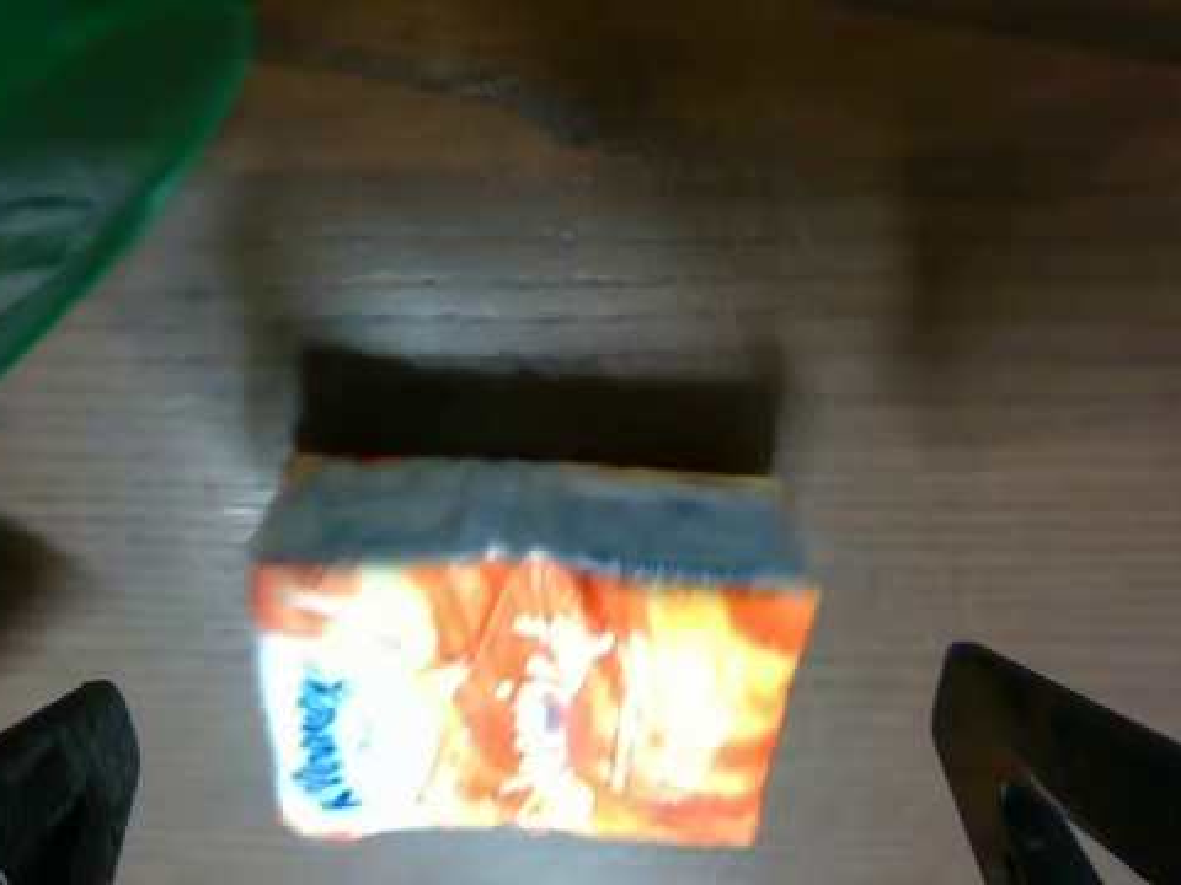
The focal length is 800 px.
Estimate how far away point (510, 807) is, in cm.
11.2
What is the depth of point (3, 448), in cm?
12.3
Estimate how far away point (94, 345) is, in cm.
11.4
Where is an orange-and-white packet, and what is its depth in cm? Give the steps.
Location: (532, 618)
Edge pixels: (258, 646), (799, 657)
Apparent size = √((799 − 258)² + (657 − 646)²) = 541 px
Actual size ≈ 6.8 cm
Depth = focal length × actual size ÷ apparent size = 800 × 6.8 ÷ 541 = 10.1 cm
